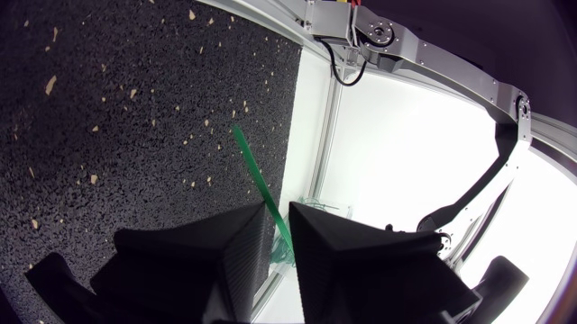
[request] I want to know how far the spot at pixel (380, 227) is from the camera. A rough figure will do.
[reply] 29 inches.
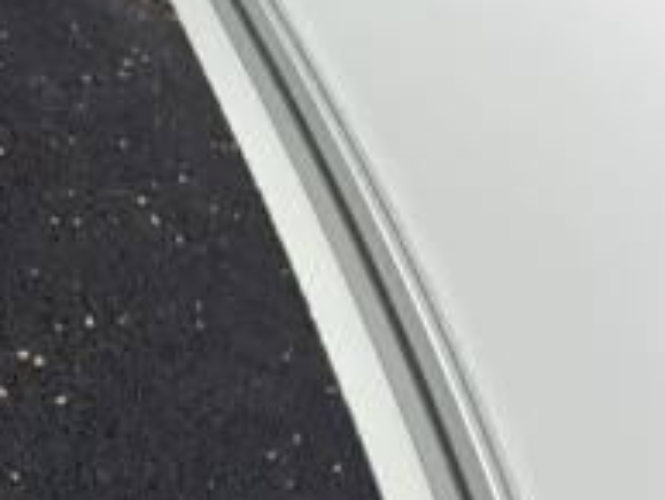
[request] I want to know how far the spot at pixel (253, 5) is from the camera. A rough figure will do.
[reply] 24 inches.
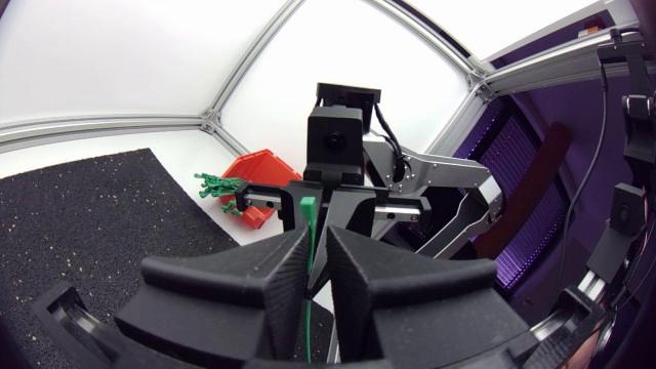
[request] I want to know how far the spot at pixel (154, 129) is from the camera. A rough figure will do.
[reply] 22 inches.
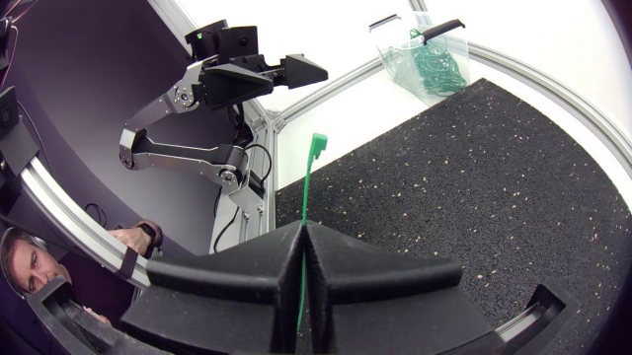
[request] I want to know how far the spot at pixel (316, 29) is from the camera. A rough figure will do.
[reply] 26 inches.
